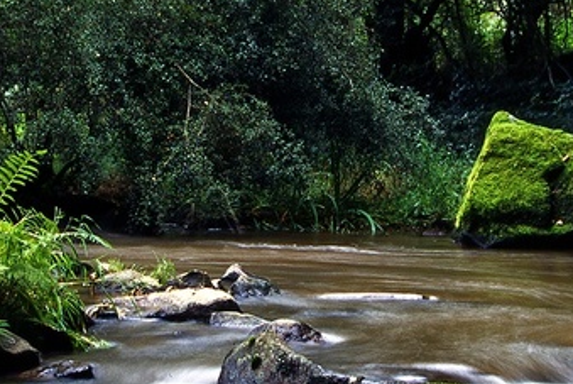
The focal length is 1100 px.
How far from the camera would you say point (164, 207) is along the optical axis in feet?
49.2

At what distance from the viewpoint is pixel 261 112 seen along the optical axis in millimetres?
15510

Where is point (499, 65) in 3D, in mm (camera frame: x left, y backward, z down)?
(-4838, -25172, -2877)

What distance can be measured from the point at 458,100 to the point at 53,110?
467 inches

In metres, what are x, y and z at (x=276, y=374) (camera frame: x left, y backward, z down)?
(0.05, -5.68, 0.94)

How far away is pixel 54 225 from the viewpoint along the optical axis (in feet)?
25.4

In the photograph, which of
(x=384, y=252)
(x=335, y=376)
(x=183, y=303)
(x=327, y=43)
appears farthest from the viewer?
(x=327, y=43)

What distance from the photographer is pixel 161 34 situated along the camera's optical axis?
15.4 metres

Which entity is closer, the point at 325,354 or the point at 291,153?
the point at 325,354

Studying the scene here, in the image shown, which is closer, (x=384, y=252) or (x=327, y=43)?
(x=384, y=252)

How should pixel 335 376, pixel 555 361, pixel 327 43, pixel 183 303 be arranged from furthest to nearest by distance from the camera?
pixel 327 43 > pixel 183 303 > pixel 555 361 > pixel 335 376

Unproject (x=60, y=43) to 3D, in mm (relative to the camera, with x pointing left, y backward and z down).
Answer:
(2996, -14623, -1965)

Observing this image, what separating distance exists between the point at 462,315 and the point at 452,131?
14587mm

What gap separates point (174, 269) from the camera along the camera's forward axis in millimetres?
10481

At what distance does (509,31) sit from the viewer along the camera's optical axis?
25033 mm

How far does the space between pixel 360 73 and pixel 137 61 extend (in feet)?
12.1

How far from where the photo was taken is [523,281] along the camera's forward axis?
10770 millimetres

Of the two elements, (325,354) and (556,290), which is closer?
(325,354)

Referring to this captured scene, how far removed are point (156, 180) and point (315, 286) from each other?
17.4 feet

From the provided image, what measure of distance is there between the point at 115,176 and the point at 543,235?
20.8 ft

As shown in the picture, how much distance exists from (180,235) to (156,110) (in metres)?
1.82

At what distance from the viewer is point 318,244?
15053 mm

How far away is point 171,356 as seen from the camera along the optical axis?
671 centimetres
